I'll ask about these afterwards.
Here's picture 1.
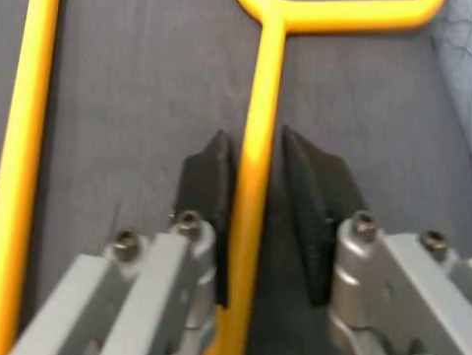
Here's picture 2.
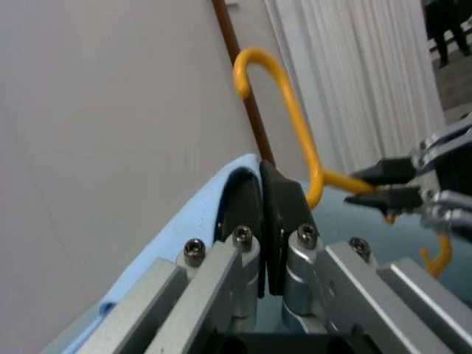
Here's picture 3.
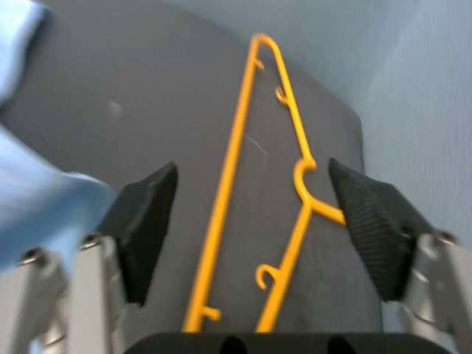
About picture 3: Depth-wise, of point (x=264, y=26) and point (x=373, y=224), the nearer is point (x=373, y=224).
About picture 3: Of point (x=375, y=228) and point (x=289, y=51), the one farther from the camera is point (x=289, y=51).
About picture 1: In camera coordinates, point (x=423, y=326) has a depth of 68 mm.
